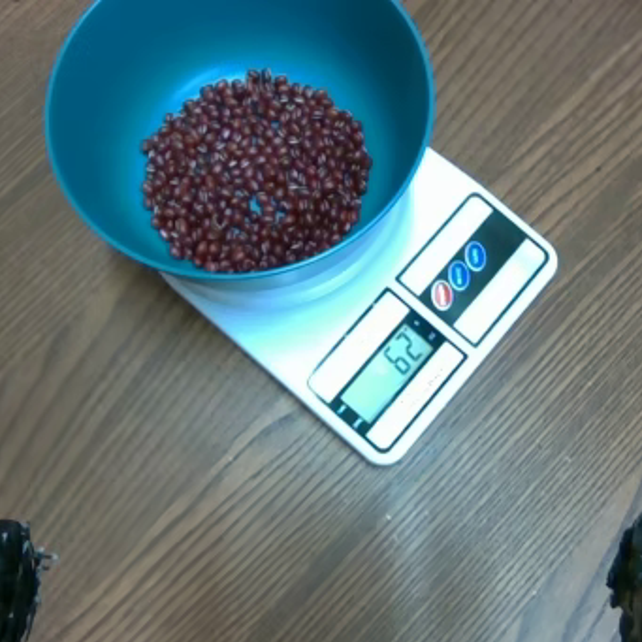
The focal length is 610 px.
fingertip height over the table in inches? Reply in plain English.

The drop is 8.9 inches.

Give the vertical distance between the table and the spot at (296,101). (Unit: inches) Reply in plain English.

It's 1.8 inches up.

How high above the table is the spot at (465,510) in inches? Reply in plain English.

It's 0.0 inches up.

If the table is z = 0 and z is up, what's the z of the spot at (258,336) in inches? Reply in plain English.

Its height is 0.9 inches.

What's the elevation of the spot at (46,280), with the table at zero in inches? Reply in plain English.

It's 0.0 inches up.

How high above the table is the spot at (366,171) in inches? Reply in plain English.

It's 1.7 inches up.

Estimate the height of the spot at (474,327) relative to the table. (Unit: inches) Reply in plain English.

It's 0.6 inches up.

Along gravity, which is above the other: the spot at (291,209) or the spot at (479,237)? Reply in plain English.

It's the spot at (291,209).

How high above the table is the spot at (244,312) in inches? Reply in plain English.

Its height is 0.9 inches.

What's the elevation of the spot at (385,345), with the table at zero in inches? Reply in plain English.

Its height is 0.8 inches.

